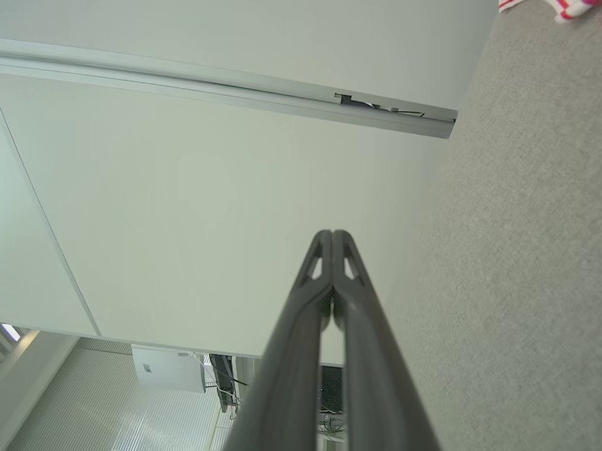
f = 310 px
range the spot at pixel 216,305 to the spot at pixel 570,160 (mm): 1069
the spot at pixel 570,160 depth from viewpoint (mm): 159
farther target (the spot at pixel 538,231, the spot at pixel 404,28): spot at pixel 404,28
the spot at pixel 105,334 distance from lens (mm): 1243
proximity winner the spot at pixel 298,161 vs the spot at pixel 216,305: spot at pixel 298,161
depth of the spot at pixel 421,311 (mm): 350
